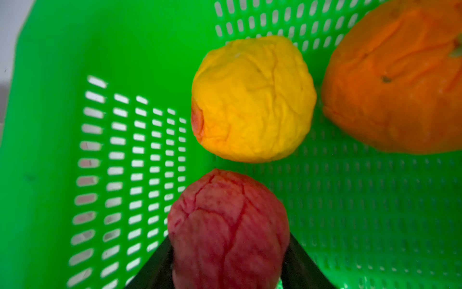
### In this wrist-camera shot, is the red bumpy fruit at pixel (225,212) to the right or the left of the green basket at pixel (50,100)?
right

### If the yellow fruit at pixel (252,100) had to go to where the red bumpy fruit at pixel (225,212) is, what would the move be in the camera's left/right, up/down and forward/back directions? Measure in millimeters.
left by 11, down by 46, forward by 3

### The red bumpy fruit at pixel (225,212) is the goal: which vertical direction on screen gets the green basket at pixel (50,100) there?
down

